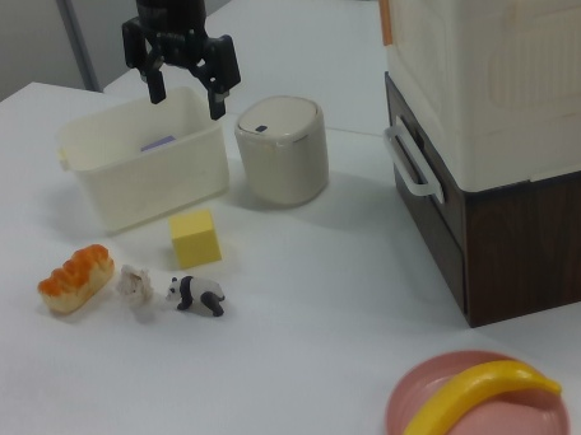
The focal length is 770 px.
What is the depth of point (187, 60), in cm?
87.5
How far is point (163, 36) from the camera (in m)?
0.88
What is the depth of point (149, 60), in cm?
90.7
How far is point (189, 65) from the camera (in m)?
0.88
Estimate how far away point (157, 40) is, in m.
0.89
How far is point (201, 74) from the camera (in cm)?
87.9
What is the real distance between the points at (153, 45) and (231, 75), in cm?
9.6
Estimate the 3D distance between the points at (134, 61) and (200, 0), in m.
0.13
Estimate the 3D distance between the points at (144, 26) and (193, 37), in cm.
5.4
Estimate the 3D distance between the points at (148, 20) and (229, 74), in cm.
10.8
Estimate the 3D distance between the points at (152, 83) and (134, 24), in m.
0.07
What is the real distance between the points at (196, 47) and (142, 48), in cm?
10.8
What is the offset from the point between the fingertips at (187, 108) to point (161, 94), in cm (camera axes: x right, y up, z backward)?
-3.6, 1.9, -1.7
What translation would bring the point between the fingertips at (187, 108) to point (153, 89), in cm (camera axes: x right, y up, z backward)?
-4.2, 2.3, -0.2
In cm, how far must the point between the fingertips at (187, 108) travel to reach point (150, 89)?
5.1
